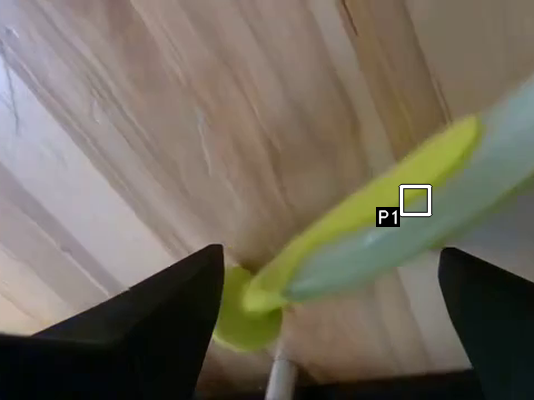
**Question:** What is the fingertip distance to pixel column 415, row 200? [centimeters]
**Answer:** 3.9

